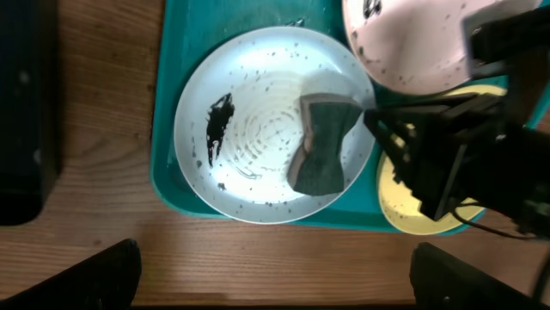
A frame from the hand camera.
If the sponge were removed, would the number of items to the left of the gripper, from the camera's view, go down?
No.
Is 'go right' good advice for getting the gripper to the sponge, judging by the camera view?
Yes.
Dragging the white plate at [404, 43] to the right in the image: toward the centre or away from the centre?
Away from the centre.
